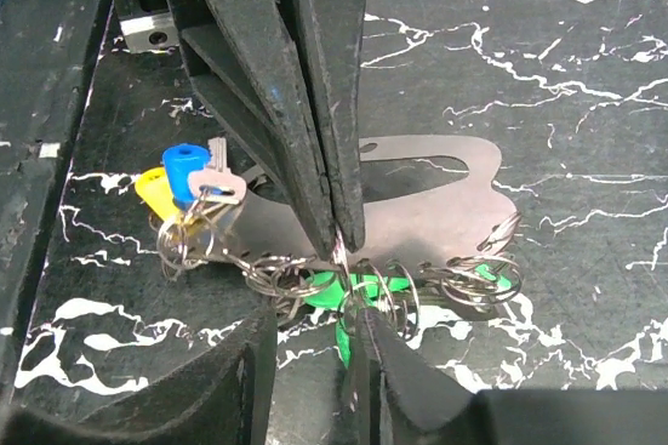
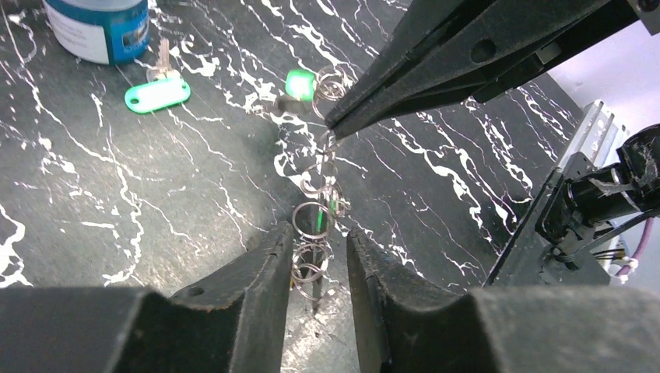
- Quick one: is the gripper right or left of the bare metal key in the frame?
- Right.
